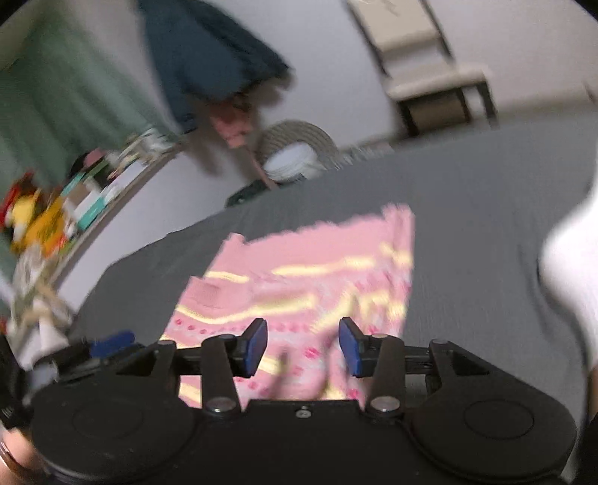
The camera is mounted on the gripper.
The estimated depth of the spot at (502,300) from the camera is 14.7 centimeters.
Between the spot at (242,117) and the spot at (419,243), the one closer to the camera is the spot at (419,243).
Seen from the camera, the spot at (343,78) lies at a depth of 125.5 centimeters.
The estimated depth of the spot at (122,183) from the camera is 95.0 centimeters.
Checking the spot at (388,223) against the spot at (338,117), the one with less depth is the spot at (388,223).
The spot at (122,183) and the spot at (502,300) are 120.7 centimeters apart.
